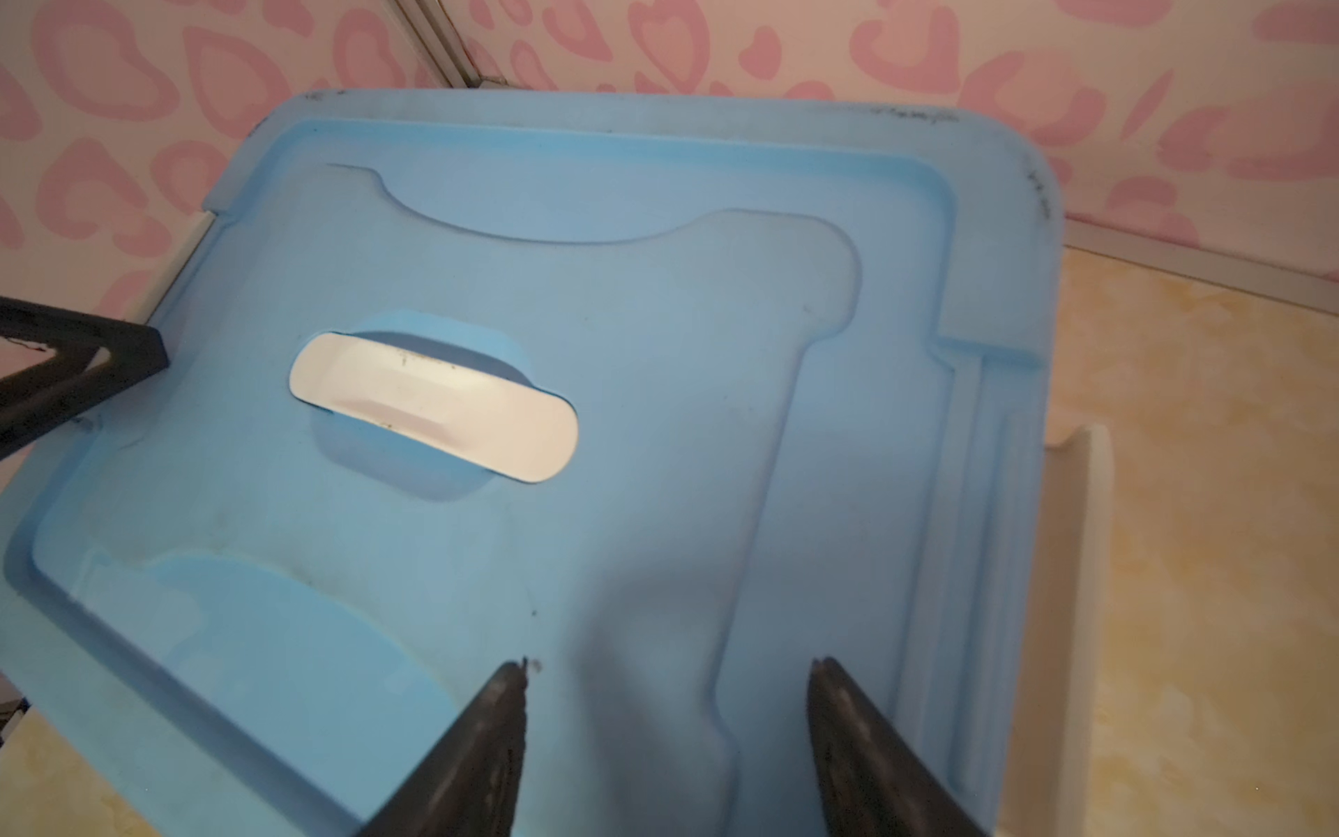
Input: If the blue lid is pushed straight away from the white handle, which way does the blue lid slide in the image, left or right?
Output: right
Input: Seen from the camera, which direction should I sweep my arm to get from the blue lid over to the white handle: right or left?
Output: left
